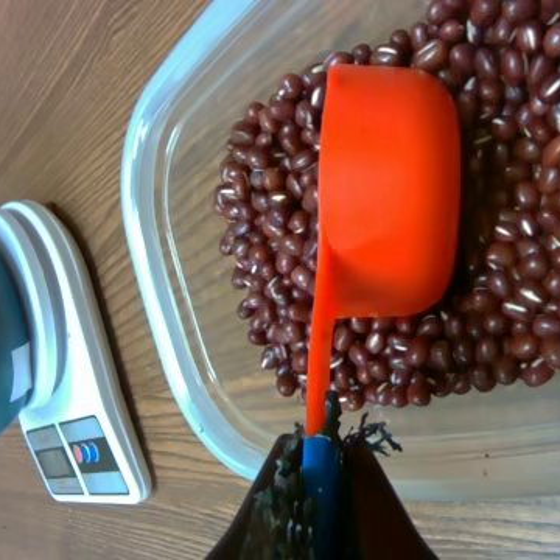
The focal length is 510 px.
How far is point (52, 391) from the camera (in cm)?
33.3
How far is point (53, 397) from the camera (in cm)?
34.9
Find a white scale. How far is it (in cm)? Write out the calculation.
Pixel: (73, 419)
Edge pixels: (9, 204), (101, 503)
Size in pixels = sqrt((101 - 9)**2 + (503 - 204)**2) = 313 px
Physical size ~ 21.2 cm
Distance = focal length * physical size / size in pixels = 510 * 21.2 / 313 = 34.5 cm
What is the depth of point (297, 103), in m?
0.135
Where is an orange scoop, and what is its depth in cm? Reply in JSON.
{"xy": [389, 162], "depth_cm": 10.3}
